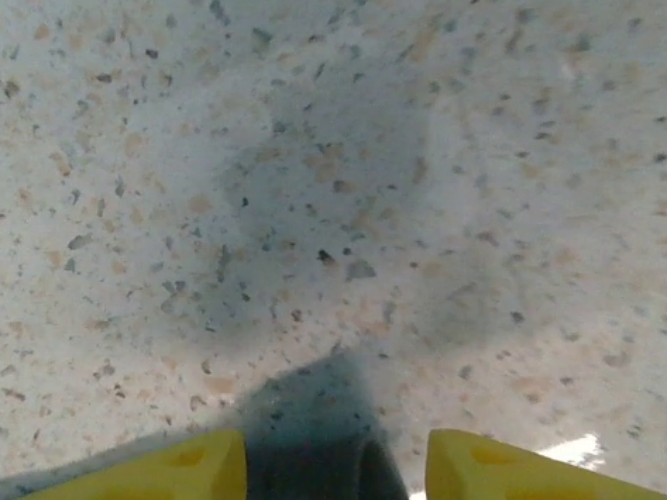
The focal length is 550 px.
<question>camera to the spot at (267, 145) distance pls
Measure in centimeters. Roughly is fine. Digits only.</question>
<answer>10</answer>
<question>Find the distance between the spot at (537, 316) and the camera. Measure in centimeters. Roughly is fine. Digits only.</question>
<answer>11</answer>
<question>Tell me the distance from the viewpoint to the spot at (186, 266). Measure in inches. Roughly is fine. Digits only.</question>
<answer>4</answer>
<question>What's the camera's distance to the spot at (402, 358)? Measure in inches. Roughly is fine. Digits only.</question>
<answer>4</answer>
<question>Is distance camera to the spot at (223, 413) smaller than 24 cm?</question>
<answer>Yes</answer>
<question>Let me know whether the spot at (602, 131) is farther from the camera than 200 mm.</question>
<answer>No</answer>
